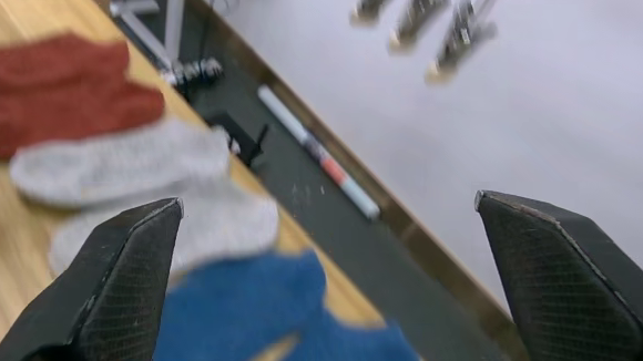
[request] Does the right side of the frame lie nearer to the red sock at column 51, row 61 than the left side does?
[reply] no
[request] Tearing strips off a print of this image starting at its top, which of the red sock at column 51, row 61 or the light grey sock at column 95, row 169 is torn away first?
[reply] the red sock
